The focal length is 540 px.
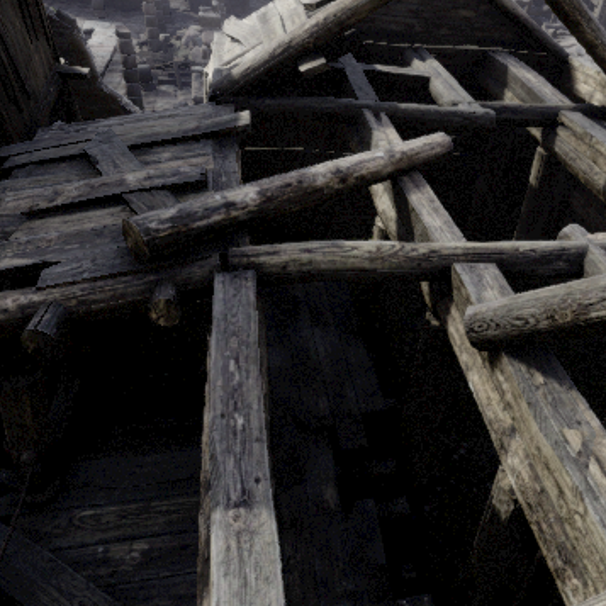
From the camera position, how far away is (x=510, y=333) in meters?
4.37

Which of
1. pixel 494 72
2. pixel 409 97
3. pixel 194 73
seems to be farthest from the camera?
pixel 194 73

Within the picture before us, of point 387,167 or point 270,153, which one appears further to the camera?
point 270,153

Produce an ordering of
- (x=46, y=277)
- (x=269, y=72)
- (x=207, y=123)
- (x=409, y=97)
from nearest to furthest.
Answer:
(x=46, y=277)
(x=207, y=123)
(x=269, y=72)
(x=409, y=97)

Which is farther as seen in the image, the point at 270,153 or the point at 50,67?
the point at 270,153

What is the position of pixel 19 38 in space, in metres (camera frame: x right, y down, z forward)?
(-5.18, -4.95, 11.56)

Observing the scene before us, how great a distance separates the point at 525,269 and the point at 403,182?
2.19 meters

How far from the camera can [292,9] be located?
10.8 metres

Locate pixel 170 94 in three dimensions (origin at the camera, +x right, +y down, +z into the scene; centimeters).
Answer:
(-559, -921, 2597)

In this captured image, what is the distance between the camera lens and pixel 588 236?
243 inches

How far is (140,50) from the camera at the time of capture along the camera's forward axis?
30.1 meters

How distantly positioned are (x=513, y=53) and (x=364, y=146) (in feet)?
24.1

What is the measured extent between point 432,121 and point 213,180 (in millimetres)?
4672

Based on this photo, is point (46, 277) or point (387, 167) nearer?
point (46, 277)

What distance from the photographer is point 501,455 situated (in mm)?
4451

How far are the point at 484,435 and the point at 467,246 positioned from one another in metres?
6.14

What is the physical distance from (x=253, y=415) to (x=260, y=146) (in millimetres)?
11907

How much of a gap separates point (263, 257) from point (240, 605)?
334 centimetres

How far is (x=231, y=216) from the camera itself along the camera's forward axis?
5.79 metres

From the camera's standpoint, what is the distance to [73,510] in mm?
6933

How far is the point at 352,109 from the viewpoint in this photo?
374 inches

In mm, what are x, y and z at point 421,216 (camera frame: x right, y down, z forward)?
(1488, -1058, 6574)

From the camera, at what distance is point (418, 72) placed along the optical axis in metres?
11.5
